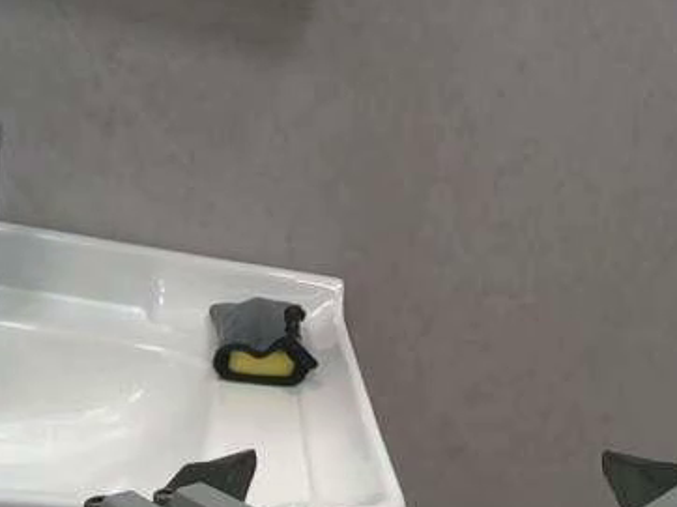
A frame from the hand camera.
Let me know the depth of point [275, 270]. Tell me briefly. Looking through the camera, point [275, 270] is about 0.877 meters away.
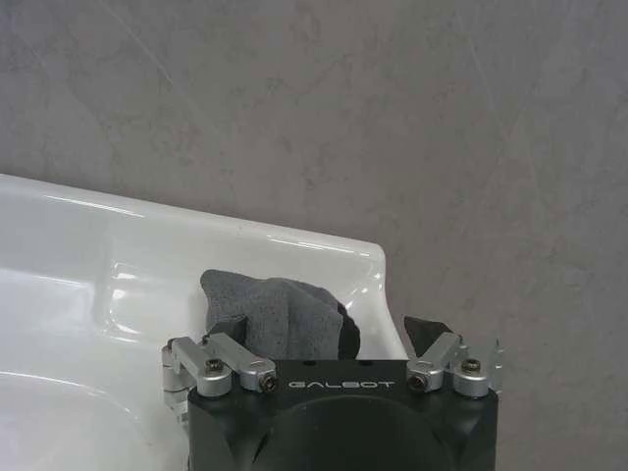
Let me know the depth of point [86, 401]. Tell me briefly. Looking through the camera, point [86, 401] is about 0.225 meters away.
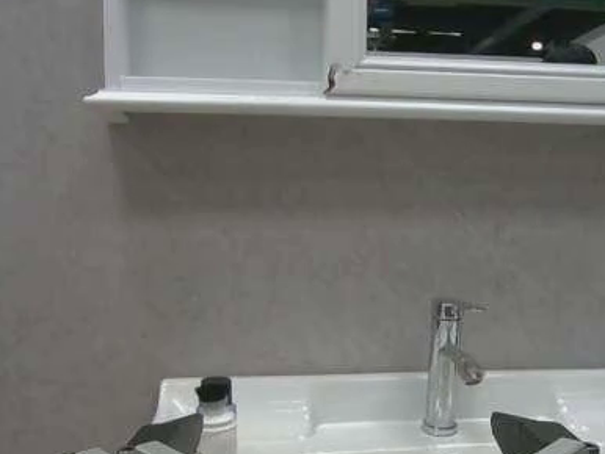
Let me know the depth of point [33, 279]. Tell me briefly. Looking through the camera, point [33, 279] is about 0.869 meters away.
